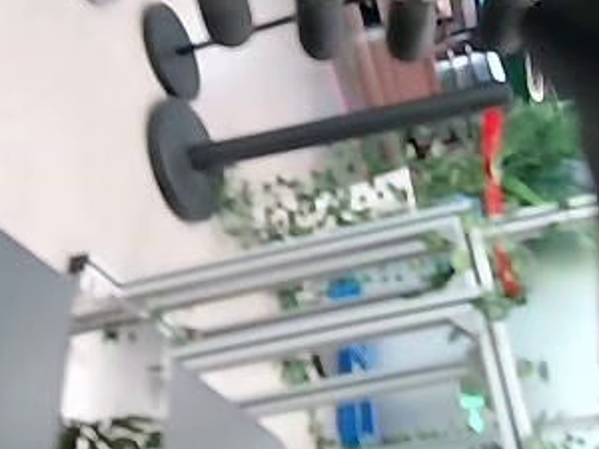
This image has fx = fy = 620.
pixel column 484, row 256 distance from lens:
95.0 cm
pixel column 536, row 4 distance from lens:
7.4 cm
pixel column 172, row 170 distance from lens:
140.6 cm
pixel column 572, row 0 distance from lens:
6.6 cm
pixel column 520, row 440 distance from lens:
77.0 cm
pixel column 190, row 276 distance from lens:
109.5 cm
